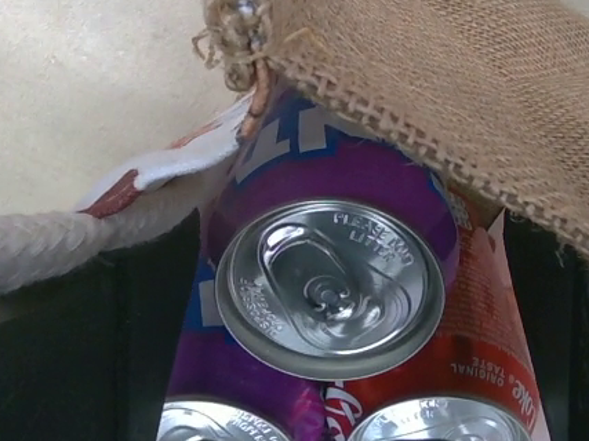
the red can at pixel [454, 411] L/R: right
distance camera to the red can at pixel [454, 411]: 6 in
Euclidean distance to the purple beverage can at pixel [333, 239] from fingertips: 1 in
